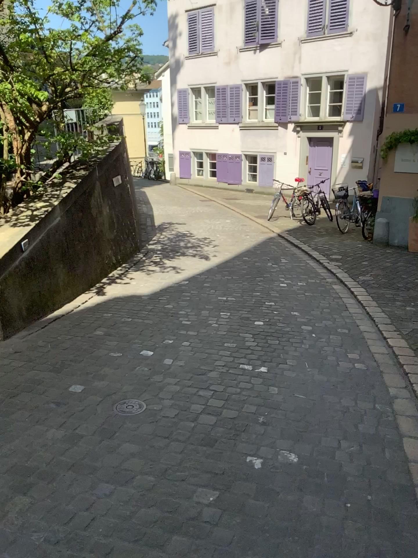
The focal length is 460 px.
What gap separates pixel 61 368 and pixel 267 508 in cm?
182

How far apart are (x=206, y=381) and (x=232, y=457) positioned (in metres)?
0.87

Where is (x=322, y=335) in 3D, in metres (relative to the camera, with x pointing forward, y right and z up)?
(4.13, 1.00, -0.52)

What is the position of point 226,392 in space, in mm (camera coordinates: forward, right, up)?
(2979, 107, -740)

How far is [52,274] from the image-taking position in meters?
4.48

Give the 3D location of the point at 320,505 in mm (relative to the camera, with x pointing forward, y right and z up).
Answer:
(1966, 469, -970)

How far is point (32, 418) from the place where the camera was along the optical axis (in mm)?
2549

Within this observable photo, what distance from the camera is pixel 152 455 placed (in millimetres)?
2262

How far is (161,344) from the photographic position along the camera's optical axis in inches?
148

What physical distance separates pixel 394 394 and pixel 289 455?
1097mm

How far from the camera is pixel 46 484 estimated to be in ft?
6.67

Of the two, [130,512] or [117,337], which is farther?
[117,337]

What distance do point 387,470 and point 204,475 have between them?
883mm

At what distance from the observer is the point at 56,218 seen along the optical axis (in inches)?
179

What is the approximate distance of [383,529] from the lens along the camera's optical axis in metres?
1.84

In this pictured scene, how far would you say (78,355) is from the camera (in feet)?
11.3

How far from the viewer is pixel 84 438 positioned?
2381 mm

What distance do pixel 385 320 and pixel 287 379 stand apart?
6.07 ft

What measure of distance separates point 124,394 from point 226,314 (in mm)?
1922
